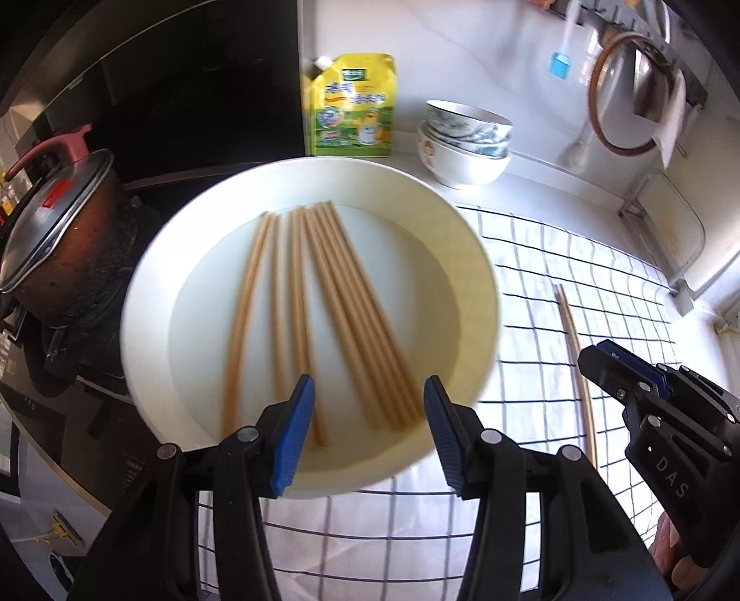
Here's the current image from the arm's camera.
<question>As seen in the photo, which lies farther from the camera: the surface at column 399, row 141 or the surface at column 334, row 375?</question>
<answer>the surface at column 399, row 141</answer>
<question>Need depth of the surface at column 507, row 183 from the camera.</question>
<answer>40.7 cm</answer>
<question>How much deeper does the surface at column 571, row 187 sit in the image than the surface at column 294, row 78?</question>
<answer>15.6 cm</answer>
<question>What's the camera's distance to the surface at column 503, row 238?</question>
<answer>31.6 cm</answer>
